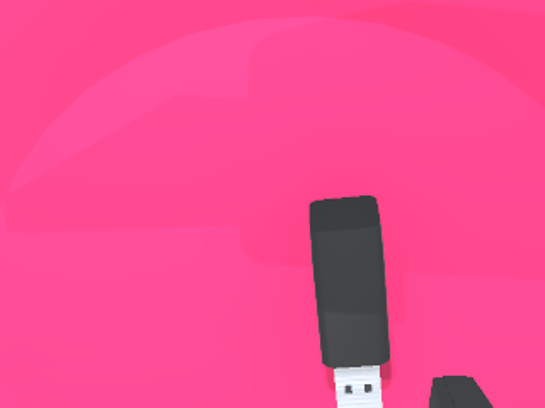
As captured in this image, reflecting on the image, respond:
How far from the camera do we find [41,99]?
0.589ft

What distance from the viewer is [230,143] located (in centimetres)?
18.4

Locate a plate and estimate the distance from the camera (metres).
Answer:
(149, 165), 0.186 metres

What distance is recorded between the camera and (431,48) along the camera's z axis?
0.177 m

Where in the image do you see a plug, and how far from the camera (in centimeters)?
(351, 298), 18.2 centimeters

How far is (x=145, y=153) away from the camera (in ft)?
0.608

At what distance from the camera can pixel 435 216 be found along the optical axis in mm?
190

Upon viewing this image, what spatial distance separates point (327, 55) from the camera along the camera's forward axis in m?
0.178

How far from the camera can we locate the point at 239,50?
177mm
